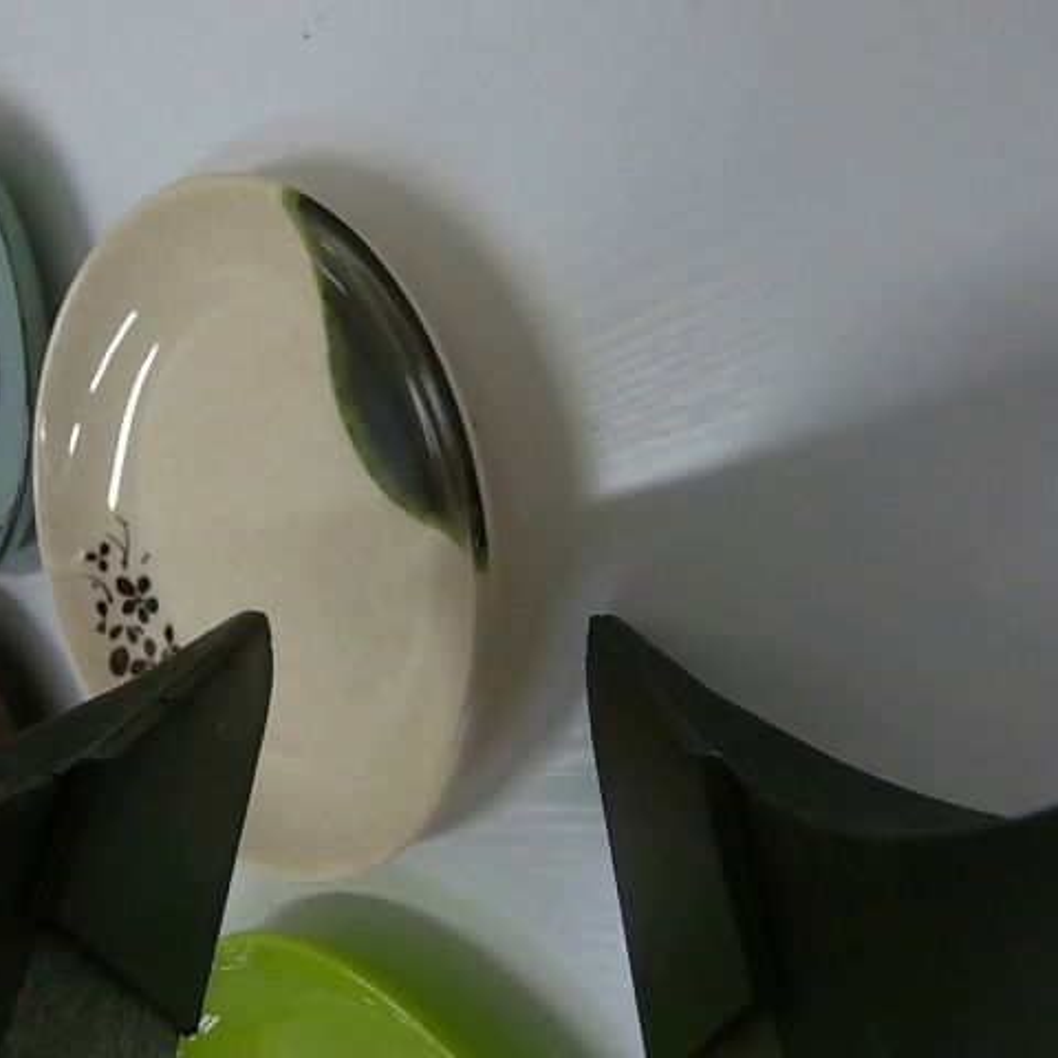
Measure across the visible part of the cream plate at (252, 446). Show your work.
True size ≈ 14.7 cm
Opposite edges: (214, 177), (307, 876)
Size in the image = √((307 − 214)² + (876 − 177)²) = 705 px
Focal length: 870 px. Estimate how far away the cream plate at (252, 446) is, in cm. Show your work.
Distance from the camera = focal length × true size ÷ size in the image = 870 × 14.7 ÷ 705 = 18.1 cm
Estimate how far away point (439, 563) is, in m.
0.167
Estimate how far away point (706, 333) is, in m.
0.131
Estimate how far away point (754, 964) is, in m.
0.064
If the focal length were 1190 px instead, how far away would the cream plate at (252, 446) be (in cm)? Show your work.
Distance from the camera = focal length × true size ÷ size in the image = 1190 × 14.7 ÷ 705 = 24.8 cm
